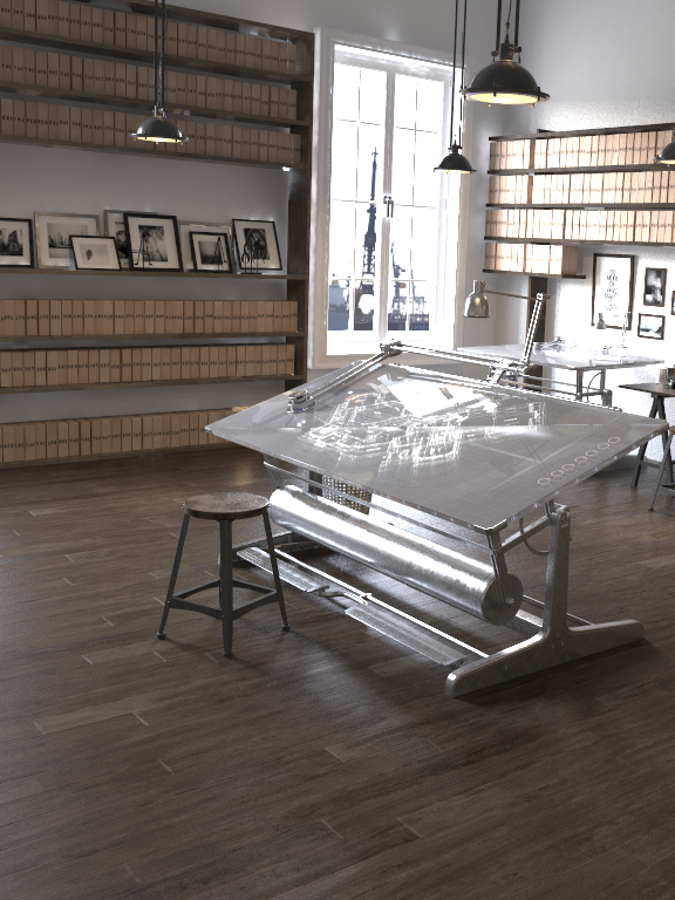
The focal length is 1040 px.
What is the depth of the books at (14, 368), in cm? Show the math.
Opposite edges: (13, 350), (14, 386)
Actual span ≈ 23.1 cm
Span in pixels = √((14 − 13)² + (386 − 350)²) = 36 px
Distance = focal length × actual span ÷ span in pixels = 1040 × 23.1 ÷ 36 = 667.3 cm
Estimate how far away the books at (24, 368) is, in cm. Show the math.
Opposite edges: (24, 350), (25, 386)
Actual span ≈ 23.4 cm
Span in pixels = √((25 − 24)² + (386 − 350)²) = 36 px
Distance = focal length × actual span ÷ span in pixels = 1040 × 23.4 ÷ 36 = 676.0 cm
